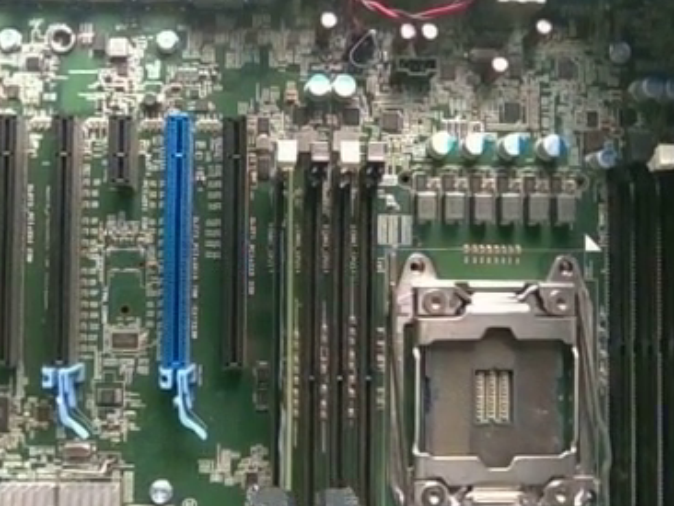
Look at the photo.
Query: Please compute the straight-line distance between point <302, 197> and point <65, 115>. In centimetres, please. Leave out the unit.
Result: 9.2
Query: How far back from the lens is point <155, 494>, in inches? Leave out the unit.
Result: 10.3
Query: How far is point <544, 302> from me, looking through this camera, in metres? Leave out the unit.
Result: 0.276
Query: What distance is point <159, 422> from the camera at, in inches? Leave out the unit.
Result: 10.4
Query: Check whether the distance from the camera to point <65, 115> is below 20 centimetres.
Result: No.
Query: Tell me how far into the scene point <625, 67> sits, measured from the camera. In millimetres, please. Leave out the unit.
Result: 289
